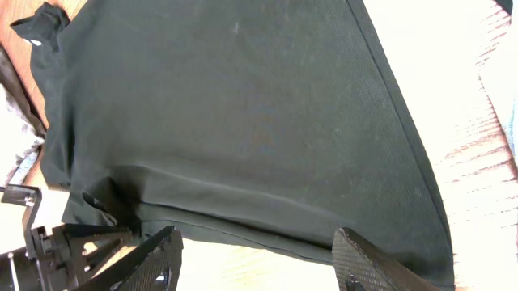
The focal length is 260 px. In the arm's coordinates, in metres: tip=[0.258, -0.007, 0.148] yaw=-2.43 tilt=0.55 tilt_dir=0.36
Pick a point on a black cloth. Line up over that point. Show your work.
Black cloth: at (232, 132)
Where the gripper would land: (347, 146)
Offset right in the image ≈ -0.123 m
Offset up in the image ≈ -0.001 m
Image right, in the arm's axes = (cos(yaw), sin(yaw)) = (cos(-2.43), sin(-2.43)) = (-0.757, -0.653)
Image up, in the arm's axes = (-sin(yaw), cos(yaw)) = (0.653, -0.757)
Move = offset right × image right + offset up × image up = -0.123 × (-0.757, -0.653) + (-0.001) × (0.653, -0.757) = (0.092, 0.081) m
Target = tip + move = (0.258, -0.007) + (0.092, 0.081) = (0.350, 0.074) m
Distance to move = √(0.092² + 0.081²) = 0.123 m
Lined up before the move (within 0.02 m)? 0.123 ≥ 0.02, so no
